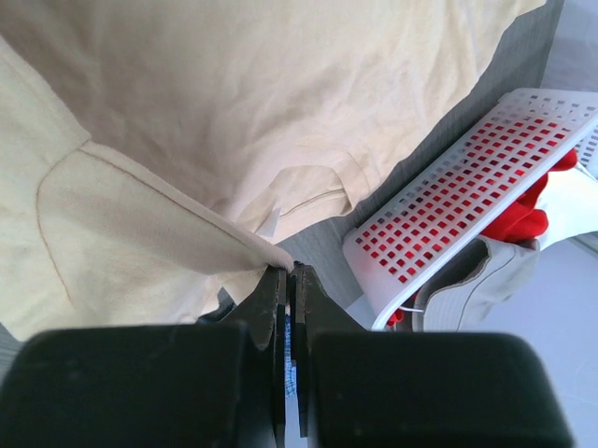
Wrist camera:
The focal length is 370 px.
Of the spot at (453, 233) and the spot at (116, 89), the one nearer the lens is the spot at (116, 89).
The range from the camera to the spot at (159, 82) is 0.19 m.
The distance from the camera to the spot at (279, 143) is 0.27 m.
